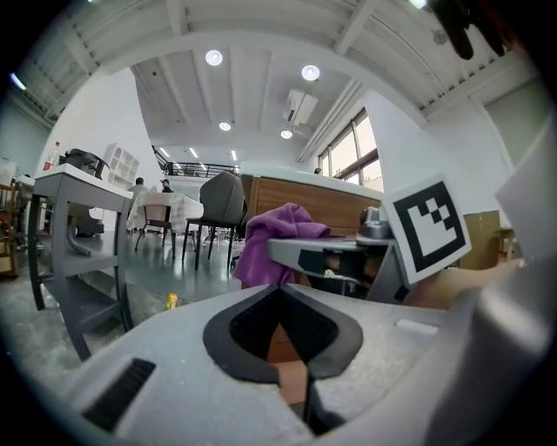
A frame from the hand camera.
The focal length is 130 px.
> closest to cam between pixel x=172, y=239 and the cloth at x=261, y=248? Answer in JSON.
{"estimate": "cloth at x=261, y=248"}
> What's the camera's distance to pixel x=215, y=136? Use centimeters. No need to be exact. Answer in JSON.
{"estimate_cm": 507}
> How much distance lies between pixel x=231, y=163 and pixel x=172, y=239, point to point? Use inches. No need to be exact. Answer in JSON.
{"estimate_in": 227}
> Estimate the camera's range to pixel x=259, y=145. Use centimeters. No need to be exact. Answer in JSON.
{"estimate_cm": 569}
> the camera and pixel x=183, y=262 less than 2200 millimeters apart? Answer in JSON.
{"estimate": true}
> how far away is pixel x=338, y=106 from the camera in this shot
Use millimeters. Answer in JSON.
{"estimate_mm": 3428}
